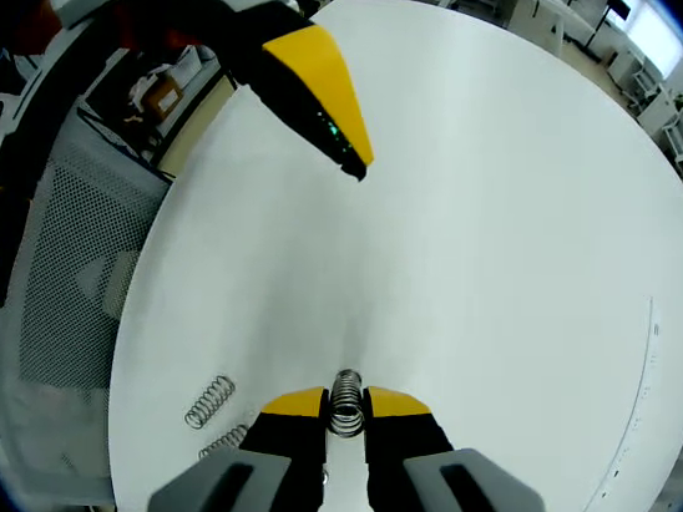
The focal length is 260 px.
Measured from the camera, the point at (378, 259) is 18.3 cm away.
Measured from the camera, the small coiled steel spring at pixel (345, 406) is 9.7 cm away.
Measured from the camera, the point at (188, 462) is 14.3 cm away.
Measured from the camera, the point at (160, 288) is 18.6 cm away.
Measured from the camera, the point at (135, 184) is 18.8 cm away.
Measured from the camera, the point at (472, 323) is 16.7 cm away.
